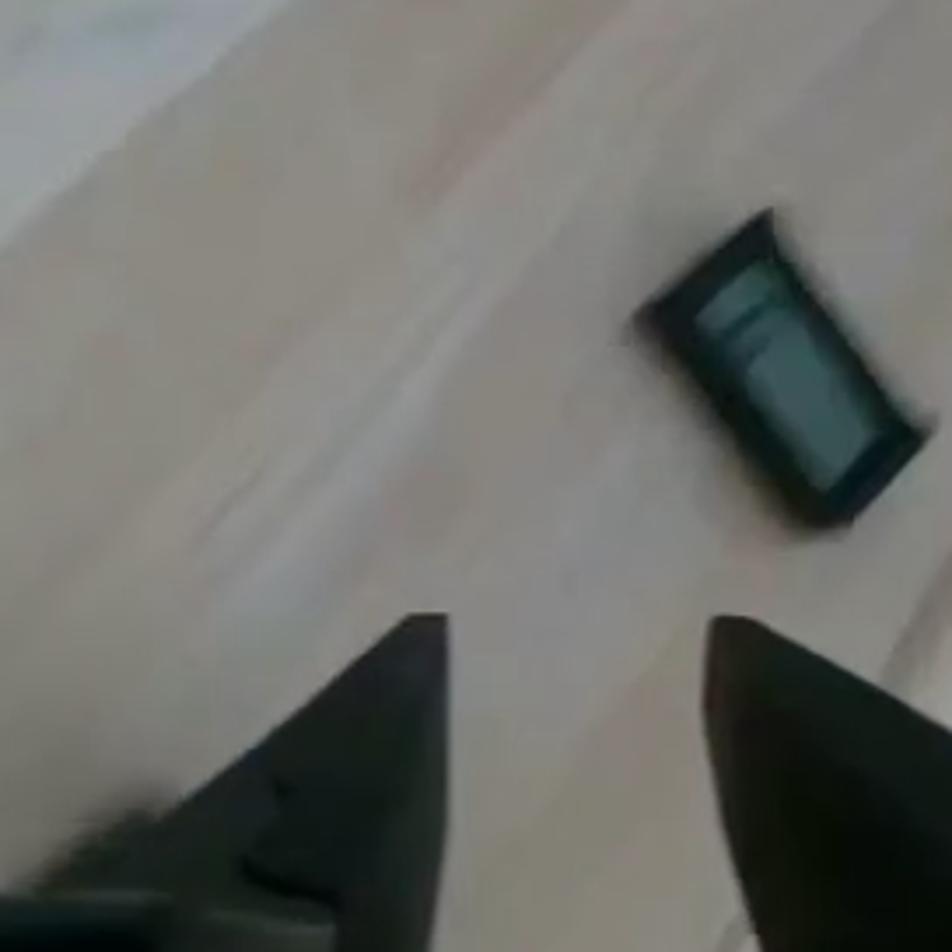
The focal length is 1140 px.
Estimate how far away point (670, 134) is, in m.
0.25
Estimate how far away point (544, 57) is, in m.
0.24
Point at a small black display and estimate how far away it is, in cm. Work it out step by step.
Location: (747, 327)
Edges: (702, 263), (876, 491)
Span in pixels = √((876 − 702)² + (491 − 263)²) = 287 px
Real span ≈ 6.0 cm
Distance = focal length × real span ÷ span in pixels = 1140 × 6.0 ÷ 287 = 23.8 cm
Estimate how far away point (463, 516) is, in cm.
21.4
